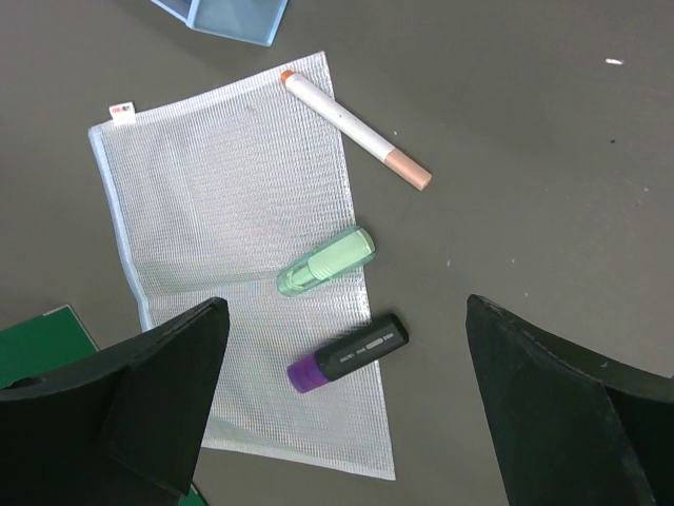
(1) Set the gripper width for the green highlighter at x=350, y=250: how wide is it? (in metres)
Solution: 0.024 metres.
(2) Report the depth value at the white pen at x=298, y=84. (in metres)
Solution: 0.275 metres.
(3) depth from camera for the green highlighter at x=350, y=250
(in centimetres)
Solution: 28.6 centimetres.
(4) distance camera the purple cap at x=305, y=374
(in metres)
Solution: 0.325 metres.
